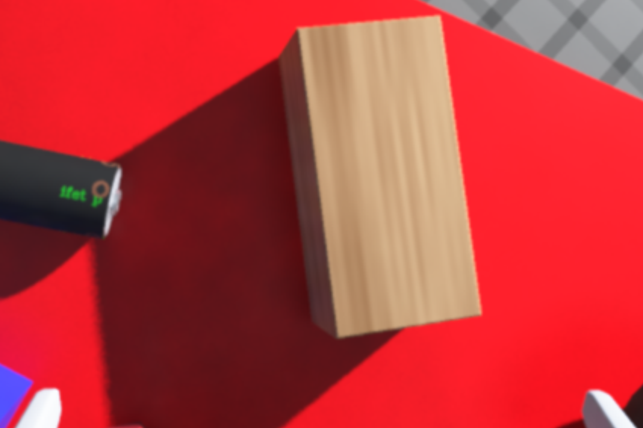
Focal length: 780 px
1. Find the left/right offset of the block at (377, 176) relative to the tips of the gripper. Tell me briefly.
It comes to 1.5 cm right.
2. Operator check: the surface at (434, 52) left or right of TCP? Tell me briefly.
Should be right.
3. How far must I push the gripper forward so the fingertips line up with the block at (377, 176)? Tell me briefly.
5.5 cm from the fingertips.
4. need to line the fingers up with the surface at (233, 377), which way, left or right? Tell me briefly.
The answer is left.
